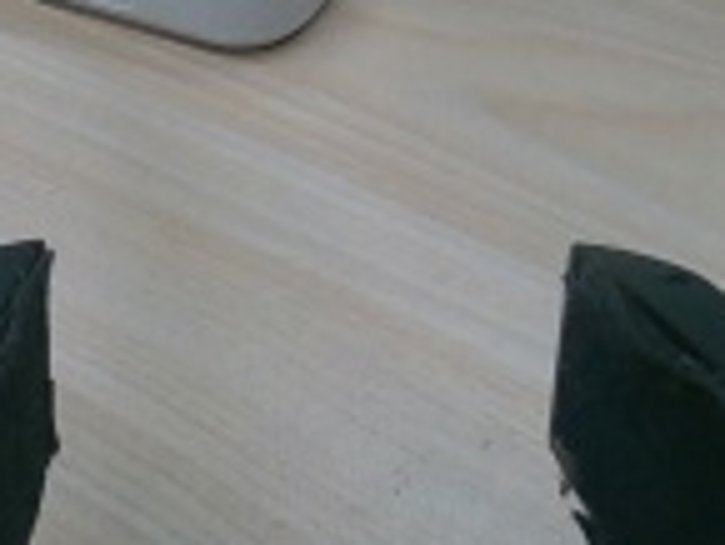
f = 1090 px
distance from the surface at (x=157, y=317) to the surface at (x=452, y=352) is roughly 0.046 m
The camera is separated from the surface at (x=377, y=347) by 0.168 m.
When the surface at (x=697, y=37) and the surface at (x=157, y=317) are compared by camera distance, the farther is the surface at (x=697, y=37).
